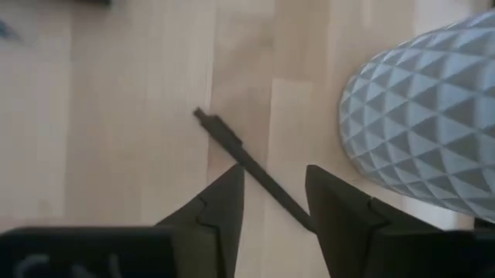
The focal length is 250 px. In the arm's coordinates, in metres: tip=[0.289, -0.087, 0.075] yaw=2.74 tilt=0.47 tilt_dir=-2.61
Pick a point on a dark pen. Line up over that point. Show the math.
Dark pen: at (251, 167)
Going straight down, the gripper lands at: (227, 165)
Error right in the image: about 0.018 m
Error up in the image: about -0.001 m
Image right, in the arm's axes = (cos(yaw), sin(yaw)) = (cos(2.74), sin(2.74)) = (-0.920, 0.391)
Image up, in the arm's axes = (-sin(yaw), cos(yaw)) = (-0.391, -0.920)
Move = error right * image right + error up * image up = 0.018 * (-0.920, 0.391) + (-0.001) * (-0.391, -0.920) = (-0.016, 0.008) m
Goal = tip + move = (0.289, -0.087) + (-0.016, 0.008) = (0.273, -0.079) m
Distance to move = sqrt((-0.016)^2 + 0.008^2) = 0.018 m
Lined up already (within 0.02 m)? 0.018 < 0.02, so yes
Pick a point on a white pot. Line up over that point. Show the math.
White pot: at (422, 123)
Going straight down, the gripper lands at: (227, 165)
Error right in the image: about 0.098 m
Error up in the image: about 0.030 m
Image right, in the arm's axes = (cos(yaw), sin(yaw)) = (cos(2.74), sin(2.74)) = (-0.920, 0.391)
Image up, in the arm's axes = (-sin(yaw), cos(yaw)) = (-0.391, -0.920)
Move = error right * image right + error up * image up = 0.098 * (-0.920, 0.391) + 0.030 * (-0.391, -0.920) = (-0.102, 0.011) m
Goal = tip + move = (0.289, -0.087) + (-0.102, 0.011) = (0.187, -0.076) m
Distance to move = sqrt((-0.102)^2 + 0.011^2) = 0.103 m
Lined up already (within 0.02 m)? 0.103 >= 0.02, so no
